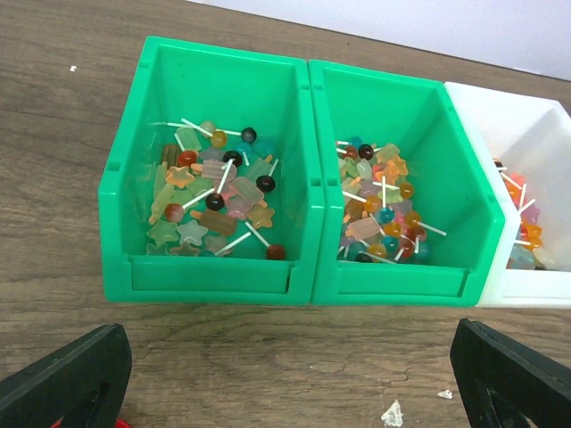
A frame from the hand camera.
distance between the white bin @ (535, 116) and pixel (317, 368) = 30.3cm
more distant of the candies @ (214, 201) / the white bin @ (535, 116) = the white bin
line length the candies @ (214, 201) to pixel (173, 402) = 13.5cm
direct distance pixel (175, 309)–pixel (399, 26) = 48.4cm
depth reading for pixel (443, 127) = 27.8cm
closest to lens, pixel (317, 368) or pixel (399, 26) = pixel (317, 368)
